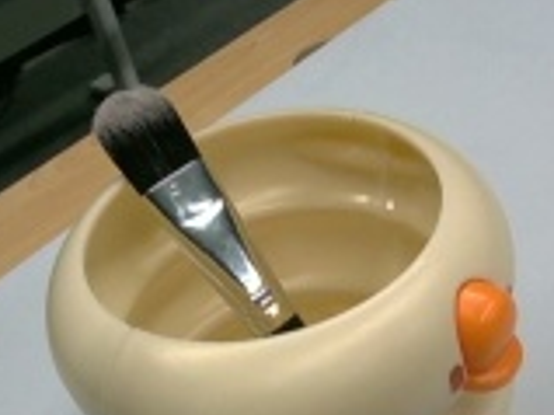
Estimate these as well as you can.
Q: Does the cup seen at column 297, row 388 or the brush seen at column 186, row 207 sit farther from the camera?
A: brush
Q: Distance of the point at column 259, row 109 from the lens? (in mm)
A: 410
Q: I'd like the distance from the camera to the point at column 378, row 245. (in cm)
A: 20.1
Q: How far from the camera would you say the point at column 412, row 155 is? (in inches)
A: 6.9
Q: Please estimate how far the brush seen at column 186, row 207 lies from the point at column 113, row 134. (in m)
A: 0.025
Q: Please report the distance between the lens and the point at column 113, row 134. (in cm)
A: 18.3
